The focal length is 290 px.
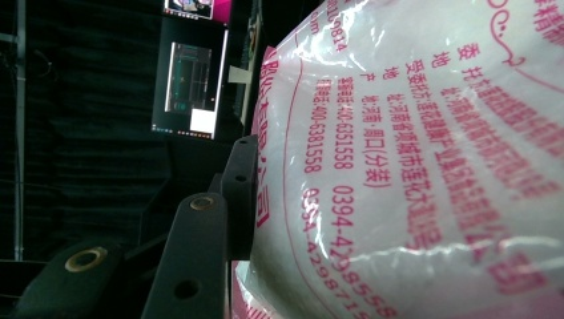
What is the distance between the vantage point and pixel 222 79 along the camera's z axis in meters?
1.525

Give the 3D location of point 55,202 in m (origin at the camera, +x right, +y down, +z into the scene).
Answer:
(-1.622, 0.315, 2.056)

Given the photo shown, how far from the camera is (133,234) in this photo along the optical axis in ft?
6.921

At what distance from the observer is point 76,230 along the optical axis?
210.2 centimetres

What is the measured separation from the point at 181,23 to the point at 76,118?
1.075 meters

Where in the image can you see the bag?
[427, 165]

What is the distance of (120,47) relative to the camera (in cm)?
182.5

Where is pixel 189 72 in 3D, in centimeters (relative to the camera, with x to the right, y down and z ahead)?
(-47.7, -45.5, 151.0)

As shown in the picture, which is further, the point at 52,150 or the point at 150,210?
the point at 52,150

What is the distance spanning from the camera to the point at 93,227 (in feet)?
6.877

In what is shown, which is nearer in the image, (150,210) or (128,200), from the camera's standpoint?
(150,210)

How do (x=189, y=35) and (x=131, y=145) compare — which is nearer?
(x=189, y=35)

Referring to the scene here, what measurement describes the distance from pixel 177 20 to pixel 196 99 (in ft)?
1.300

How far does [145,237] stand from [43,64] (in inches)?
53.36

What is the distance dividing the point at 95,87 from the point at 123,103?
20.3 centimetres

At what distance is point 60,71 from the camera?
72.96 inches

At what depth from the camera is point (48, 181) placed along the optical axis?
6.630 feet

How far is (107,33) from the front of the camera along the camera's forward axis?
5.954ft
